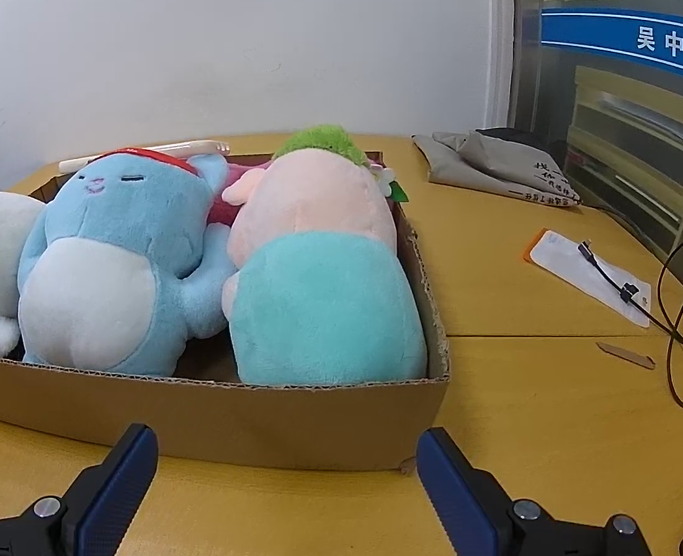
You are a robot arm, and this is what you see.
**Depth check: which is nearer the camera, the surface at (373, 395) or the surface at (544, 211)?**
It's the surface at (373, 395).

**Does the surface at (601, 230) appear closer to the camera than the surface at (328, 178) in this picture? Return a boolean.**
False

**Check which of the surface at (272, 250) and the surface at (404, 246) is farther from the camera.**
The surface at (404, 246) is more distant.

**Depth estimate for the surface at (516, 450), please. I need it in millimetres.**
The camera is 210 mm from the surface at (516, 450).

